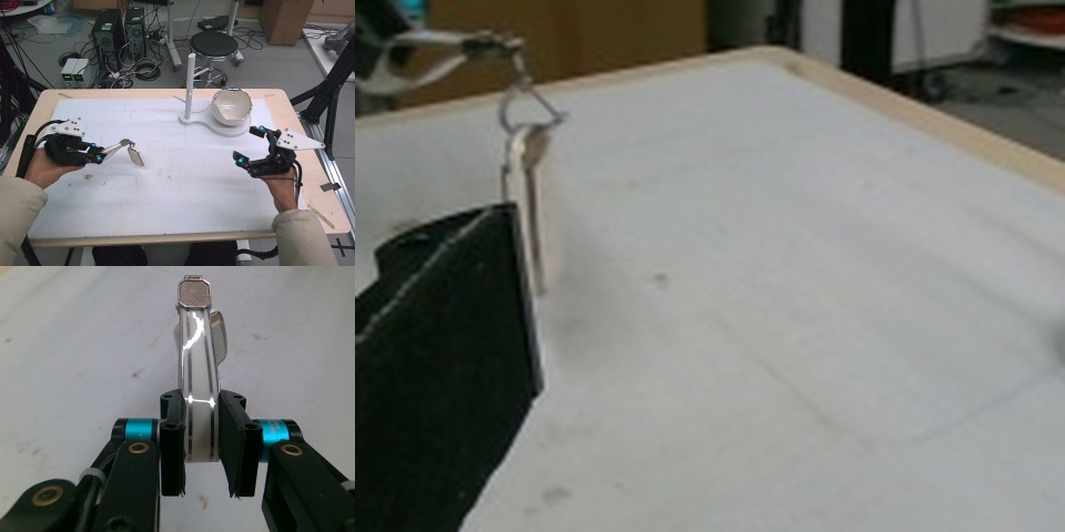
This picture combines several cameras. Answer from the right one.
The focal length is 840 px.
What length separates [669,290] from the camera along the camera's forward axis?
421 mm

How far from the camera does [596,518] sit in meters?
0.297

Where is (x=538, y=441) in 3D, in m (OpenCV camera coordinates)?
(-0.062, 0.065, 0.333)

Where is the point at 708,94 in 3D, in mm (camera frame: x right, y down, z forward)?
(0, -140, 681)

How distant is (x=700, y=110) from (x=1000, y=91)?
238.0 cm

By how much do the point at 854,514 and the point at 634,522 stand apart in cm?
7.4

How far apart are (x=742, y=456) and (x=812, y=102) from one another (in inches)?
15.92

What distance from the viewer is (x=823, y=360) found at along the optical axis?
1.197 ft

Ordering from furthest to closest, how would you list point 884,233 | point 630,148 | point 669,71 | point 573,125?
point 669,71, point 573,125, point 630,148, point 884,233

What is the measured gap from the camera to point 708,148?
58.2cm

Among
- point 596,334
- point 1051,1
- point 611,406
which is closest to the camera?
point 611,406

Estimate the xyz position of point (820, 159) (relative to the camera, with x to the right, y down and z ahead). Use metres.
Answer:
(0.075, -0.071, 0.557)

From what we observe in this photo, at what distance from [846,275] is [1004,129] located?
222.0 centimetres

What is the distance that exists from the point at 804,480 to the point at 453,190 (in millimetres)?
323

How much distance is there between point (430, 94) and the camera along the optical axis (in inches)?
80.54

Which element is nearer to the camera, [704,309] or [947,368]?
[947,368]

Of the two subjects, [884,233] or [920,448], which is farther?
[884,233]

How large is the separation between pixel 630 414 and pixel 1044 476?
158mm

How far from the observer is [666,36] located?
7.314ft

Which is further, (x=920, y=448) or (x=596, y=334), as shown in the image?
(x=596, y=334)

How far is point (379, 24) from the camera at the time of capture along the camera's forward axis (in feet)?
1.261

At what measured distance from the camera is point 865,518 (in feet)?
0.936

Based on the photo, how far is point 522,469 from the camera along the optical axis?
32.0 cm
